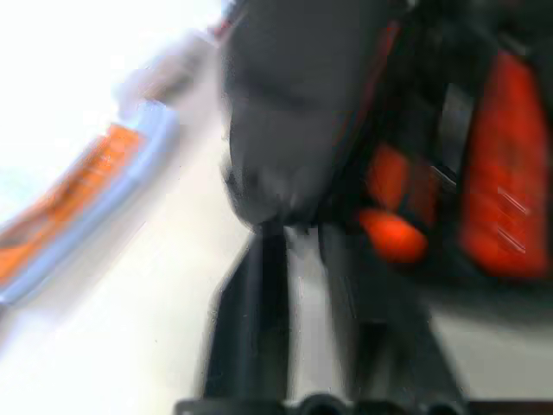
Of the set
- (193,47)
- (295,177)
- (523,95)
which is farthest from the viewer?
(193,47)

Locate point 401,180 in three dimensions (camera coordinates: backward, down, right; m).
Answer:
(-0.112, -0.009, 0.041)

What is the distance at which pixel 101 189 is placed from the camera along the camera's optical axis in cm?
24.3

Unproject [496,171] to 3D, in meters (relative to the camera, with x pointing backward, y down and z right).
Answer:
(-0.112, -0.012, 0.073)

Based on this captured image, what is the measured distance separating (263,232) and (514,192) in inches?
3.19

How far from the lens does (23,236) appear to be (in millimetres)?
241

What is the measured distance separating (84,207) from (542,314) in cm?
25.8

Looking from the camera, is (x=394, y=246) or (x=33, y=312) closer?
(x=394, y=246)

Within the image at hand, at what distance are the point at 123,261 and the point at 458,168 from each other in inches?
7.82

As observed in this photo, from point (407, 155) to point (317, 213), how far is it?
1.81 inches

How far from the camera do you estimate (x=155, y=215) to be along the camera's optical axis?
238 millimetres

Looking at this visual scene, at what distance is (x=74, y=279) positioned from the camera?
23.7 centimetres

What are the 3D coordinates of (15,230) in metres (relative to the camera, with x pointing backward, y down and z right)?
(-0.240, 0.016, -0.186)

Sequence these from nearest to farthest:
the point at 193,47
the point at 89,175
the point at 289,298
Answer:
the point at 289,298 < the point at 89,175 < the point at 193,47

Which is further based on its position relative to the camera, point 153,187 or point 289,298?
point 153,187

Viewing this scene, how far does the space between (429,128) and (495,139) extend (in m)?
0.022

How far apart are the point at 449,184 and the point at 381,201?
1.14 inches

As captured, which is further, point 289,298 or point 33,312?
point 33,312

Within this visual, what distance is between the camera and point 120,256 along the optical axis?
0.227 meters

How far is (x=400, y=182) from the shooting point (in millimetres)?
112

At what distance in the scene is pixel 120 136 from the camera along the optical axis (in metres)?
0.268

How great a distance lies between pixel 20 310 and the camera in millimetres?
239

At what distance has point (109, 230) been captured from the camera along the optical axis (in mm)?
251
